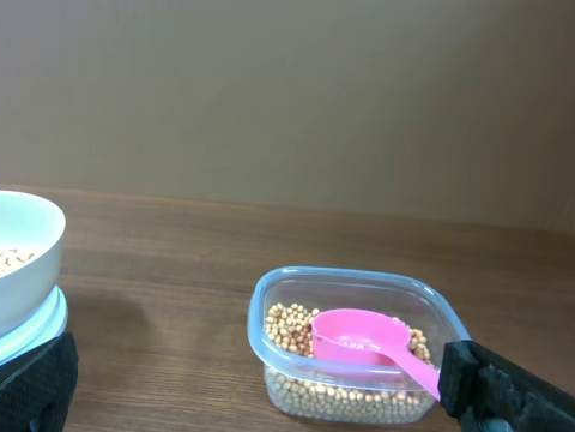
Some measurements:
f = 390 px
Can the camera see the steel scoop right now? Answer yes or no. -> no
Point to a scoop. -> (358, 336)
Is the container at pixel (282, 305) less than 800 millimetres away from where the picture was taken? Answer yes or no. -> yes
